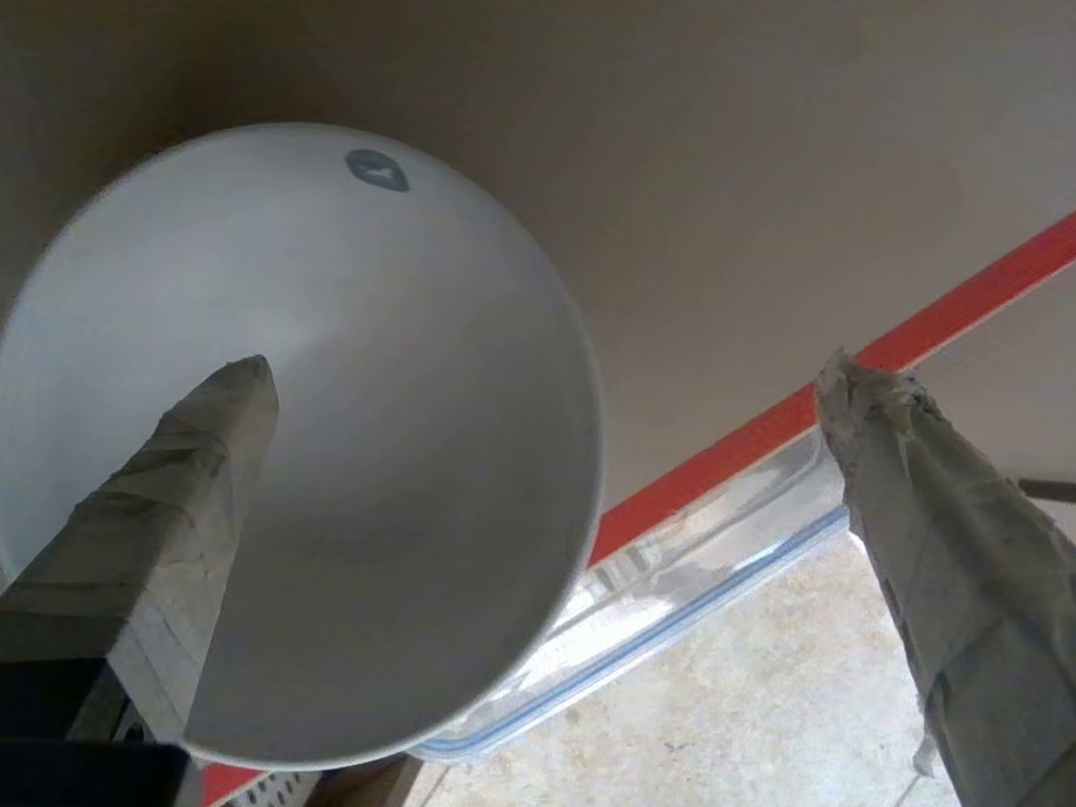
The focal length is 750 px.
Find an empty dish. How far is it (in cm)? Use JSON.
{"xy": [395, 350], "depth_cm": 17.0}
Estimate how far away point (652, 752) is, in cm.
67.4
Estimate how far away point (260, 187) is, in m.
0.15
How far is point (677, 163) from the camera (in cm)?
19.5
